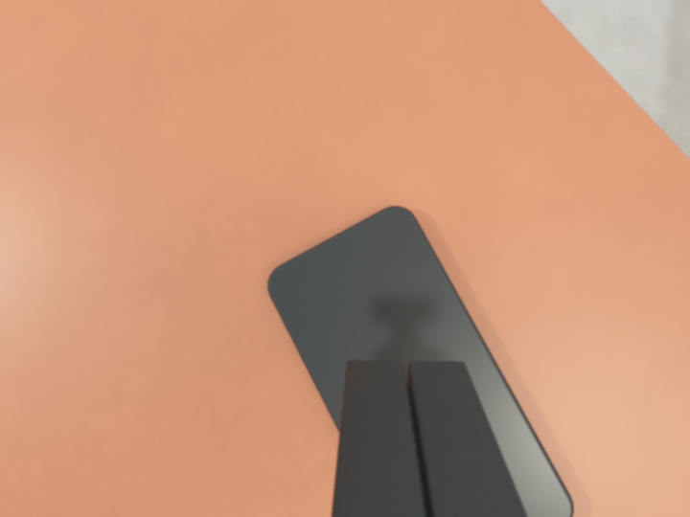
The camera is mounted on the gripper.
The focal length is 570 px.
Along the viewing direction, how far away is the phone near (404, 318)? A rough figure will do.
Around 251 mm
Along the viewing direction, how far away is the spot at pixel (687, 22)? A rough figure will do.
Around 692 mm
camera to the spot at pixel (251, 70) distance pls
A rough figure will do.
Around 278 mm
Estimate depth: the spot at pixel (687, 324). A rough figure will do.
Around 247 mm
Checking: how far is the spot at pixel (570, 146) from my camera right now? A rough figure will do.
Around 259 mm
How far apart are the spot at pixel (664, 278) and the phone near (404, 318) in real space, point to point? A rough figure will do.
Around 116 mm
